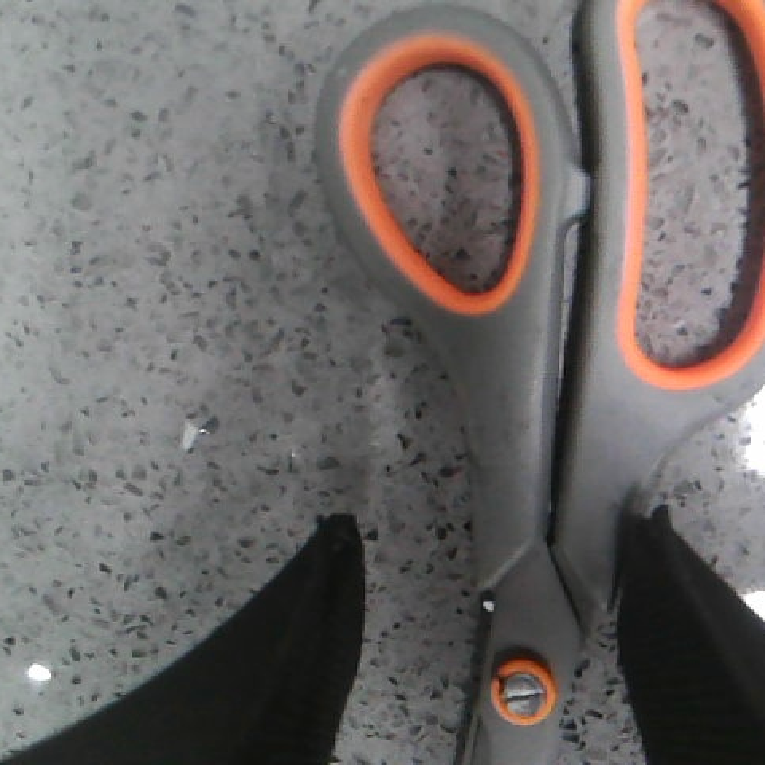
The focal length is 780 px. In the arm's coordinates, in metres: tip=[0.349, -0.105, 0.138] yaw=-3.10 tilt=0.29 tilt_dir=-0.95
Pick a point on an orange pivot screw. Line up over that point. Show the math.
Orange pivot screw: at (525, 690)
Where the gripper would land: (504, 545)
Gap right in the image ≈ 0.005 m
Gap up in the image ≈ -0.024 m
Image right, in the arm's axes = (cos(yaw), sin(yaw)) = (cos(-3.10), sin(-3.10)) = (-0.999, -0.042)
Image up, in the arm's axes = (-sin(yaw), cos(yaw)) = (0.042, -0.999)
Move = gap right * image right + gap up * image up = 0.005 * (-0.999, -0.042) + (-0.024) * (0.042, -0.999) = (-0.006, 0.024) m
Goal = tip + move = (0.349, -0.105) + (-0.006, 0.024) = (0.343, -0.081) m
Length of the move = sqrt((-0.006)^2 + 0.024^2) = 0.025 m
Lined up to begin with (within 0.02 m)? 0.025 >= 0.02, so no
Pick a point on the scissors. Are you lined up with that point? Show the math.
Scissors: at (515, 383)
Where the gripper would land: (504, 545)
Gap right in the image ≈ 0.000 m
Gap up in the image ≈ 0.026 m
Image right, in the arm's axes = (cos(yaw), sin(yaw)) = (cos(-3.10), sin(-3.10)) = (-0.999, -0.042)
Image up, in the arm's axes = (-sin(yaw), cos(yaw)) = (0.042, -0.999)
Move = gap right * image right + gap up * image up = 0.000 * (-0.999, -0.042) + 0.026 * (0.042, -0.999) = (0.001, -0.026) m
Goal = tip + move = (0.349, -0.105) + (0.001, -0.026) = (0.350, -0.131) m
Length of the move = sqrt(0.001^2 + (-0.026)^2) = 0.026 m
Lined up (within 0.02 m)? 0.026 >= 0.02, so no
